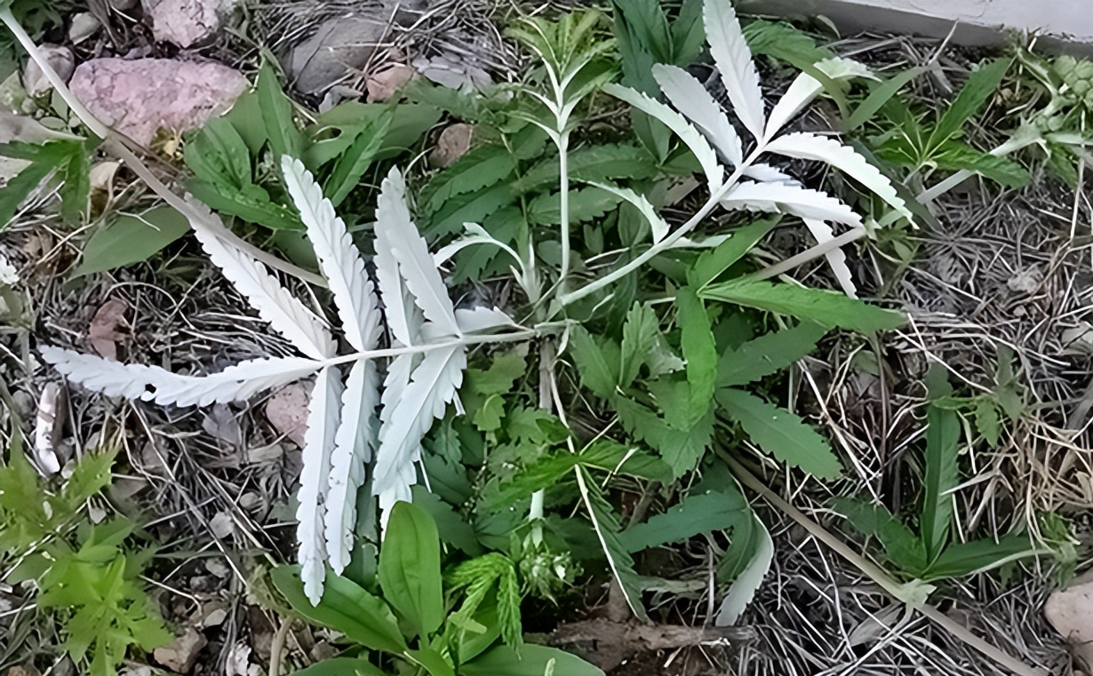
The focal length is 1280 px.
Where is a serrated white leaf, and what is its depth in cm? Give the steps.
Position in the image: (179, 384)
Edge pixels: (43, 357), (316, 370)
Apparent size = sqrt((316 - 43)^2 + (370 - 357)^2) = 273 px
Physical size ≈ 5.2 cm
Distance = focal length * physical size / apparent size = 1280 * 5.2 / 273 = 24.4 cm
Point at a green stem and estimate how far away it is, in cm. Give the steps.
Position in the image: (666, 239)
Edge pixels: (562, 305), (765, 147)
Apparent size = sqrt((765 - 562)^2 + (305 - 147)^2) = 257 px
Physical size ≈ 4.9 cm
Distance = focal length * physical size / apparent size = 1280 * 4.9 / 257 = 24.4 cm
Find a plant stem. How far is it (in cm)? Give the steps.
Position in the image: (564, 206)
Edge pixels: (564, 132), (564, 294)
Apparent size = 294 - 132 = 162 px
Physical size ≈ 3.1 cm
Distance = focal length * physical size / apparent size = 1280 * 3.1 / 162 = 24.5 cm
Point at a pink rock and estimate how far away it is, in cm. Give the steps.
Position in the image: (155, 94)
Edge pixels: (72, 91), (245, 90)
Apparent size = sqrt((245 - 72)^2 + (91 - 90)^2) = 173 px
Physical size ≈ 3.6 cm
Distance = focal length * physical size / apparent size = 1280 * 3.6 / 173 = 26.6 cm
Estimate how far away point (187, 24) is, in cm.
27.6
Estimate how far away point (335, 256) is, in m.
0.24
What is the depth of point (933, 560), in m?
0.25
